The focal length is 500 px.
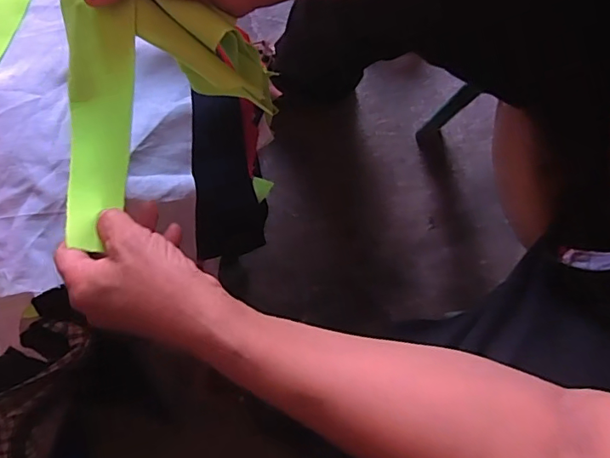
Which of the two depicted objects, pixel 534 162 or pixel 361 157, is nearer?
pixel 534 162

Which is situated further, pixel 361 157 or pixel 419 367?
pixel 361 157

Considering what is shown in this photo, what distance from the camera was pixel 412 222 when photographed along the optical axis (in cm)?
77.6

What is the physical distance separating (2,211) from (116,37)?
0.647 feet

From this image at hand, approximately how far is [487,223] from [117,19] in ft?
2.043

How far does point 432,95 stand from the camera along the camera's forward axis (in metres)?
0.799

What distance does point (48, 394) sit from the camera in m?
0.607

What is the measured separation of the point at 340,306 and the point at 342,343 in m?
0.435

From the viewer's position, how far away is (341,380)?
0.276m

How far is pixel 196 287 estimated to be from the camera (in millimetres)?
276

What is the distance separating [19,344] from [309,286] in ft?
1.319

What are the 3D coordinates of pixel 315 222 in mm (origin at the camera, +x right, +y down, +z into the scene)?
(13, -11, 765)

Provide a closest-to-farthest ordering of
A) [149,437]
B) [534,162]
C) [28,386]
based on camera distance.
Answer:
[534,162] < [28,386] < [149,437]

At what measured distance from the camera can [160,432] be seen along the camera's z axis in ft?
2.348

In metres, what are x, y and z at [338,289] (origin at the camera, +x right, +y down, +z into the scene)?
(0.044, 0.085, 0.745)

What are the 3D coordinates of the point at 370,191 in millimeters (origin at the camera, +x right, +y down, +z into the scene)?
(96, -58, 778)

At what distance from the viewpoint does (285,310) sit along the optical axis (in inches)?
28.65

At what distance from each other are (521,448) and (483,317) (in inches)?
4.30

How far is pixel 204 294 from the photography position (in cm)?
27.6

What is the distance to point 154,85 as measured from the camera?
41.8cm

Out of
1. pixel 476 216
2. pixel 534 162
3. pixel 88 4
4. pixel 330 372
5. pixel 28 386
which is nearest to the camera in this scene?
pixel 330 372

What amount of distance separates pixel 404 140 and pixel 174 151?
1.504ft

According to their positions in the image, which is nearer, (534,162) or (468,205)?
(534,162)
